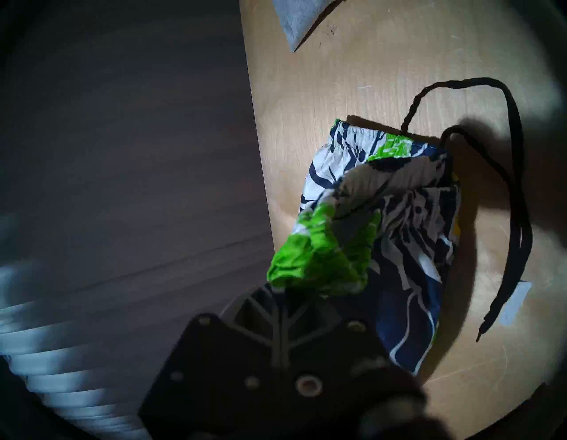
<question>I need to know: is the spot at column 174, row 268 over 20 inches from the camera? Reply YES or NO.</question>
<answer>YES</answer>
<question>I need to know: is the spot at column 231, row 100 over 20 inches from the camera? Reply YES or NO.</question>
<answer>YES</answer>
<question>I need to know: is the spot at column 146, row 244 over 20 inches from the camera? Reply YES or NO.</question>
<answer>YES</answer>
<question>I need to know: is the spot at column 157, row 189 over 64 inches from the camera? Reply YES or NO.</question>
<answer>NO</answer>
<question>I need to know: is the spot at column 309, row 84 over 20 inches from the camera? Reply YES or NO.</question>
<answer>NO</answer>
